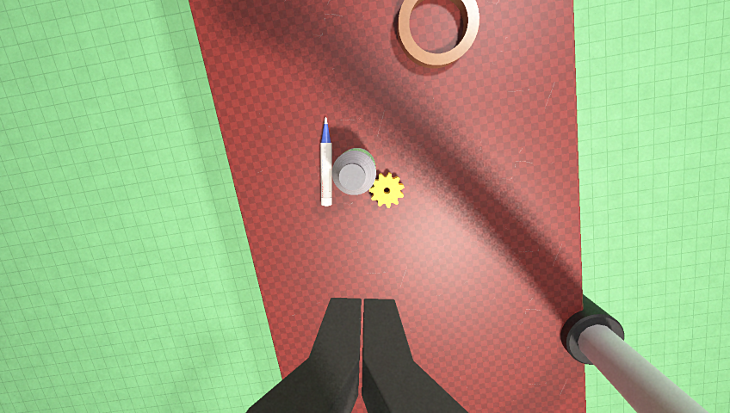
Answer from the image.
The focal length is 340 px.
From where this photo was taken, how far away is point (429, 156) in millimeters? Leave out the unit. 500
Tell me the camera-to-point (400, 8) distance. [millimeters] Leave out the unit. 459
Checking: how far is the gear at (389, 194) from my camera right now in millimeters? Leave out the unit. 496
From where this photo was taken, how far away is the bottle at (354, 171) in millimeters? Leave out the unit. 385
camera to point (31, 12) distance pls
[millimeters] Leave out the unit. 1118
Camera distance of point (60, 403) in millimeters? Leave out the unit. 1447
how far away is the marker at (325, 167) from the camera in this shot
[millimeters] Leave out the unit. 491
